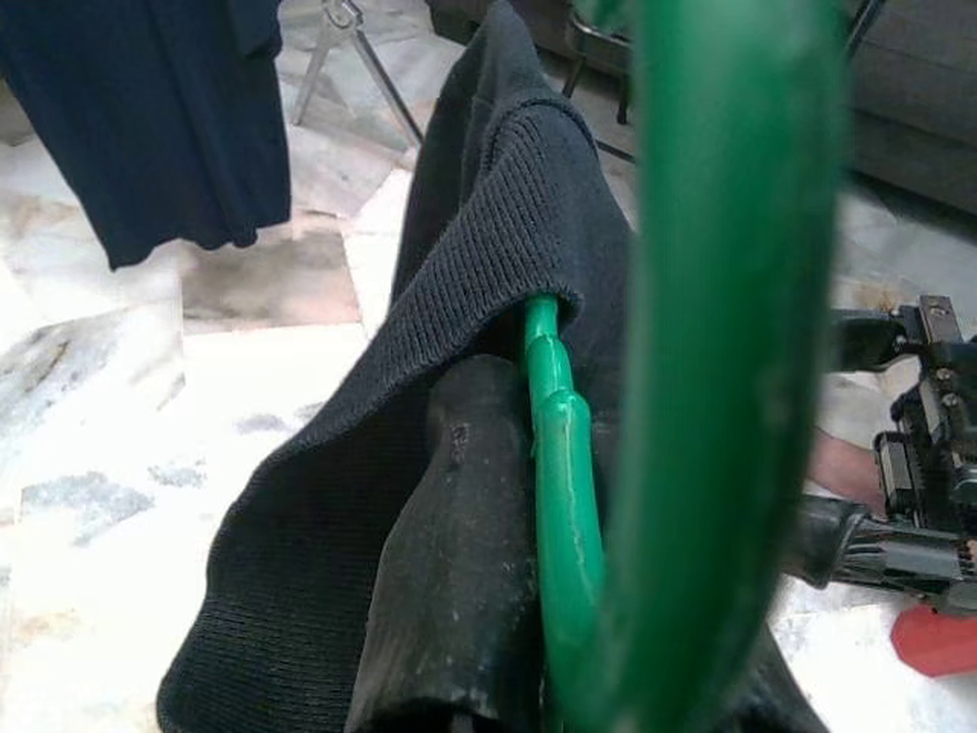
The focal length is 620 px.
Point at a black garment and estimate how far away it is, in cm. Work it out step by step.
Location: (150, 100)
Endpoints: (38, 135), (283, 119)
Size in pixels = sqrt((283 - 38)^2 + (135 - 119)^2) = 246 px
Physical size: about 31.9 cm
Depth = focal length * physical size / size in pixels = 620 * 31.9 / 246 = 80.4 cm
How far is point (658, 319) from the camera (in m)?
0.079
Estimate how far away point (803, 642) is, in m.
0.816
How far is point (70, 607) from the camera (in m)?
0.800
